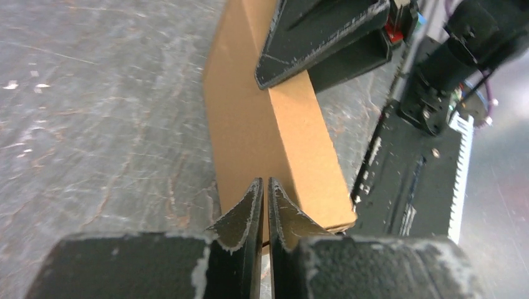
The axial distance from the jaws to the cardboard located at [271, 139] is 1.1 in.
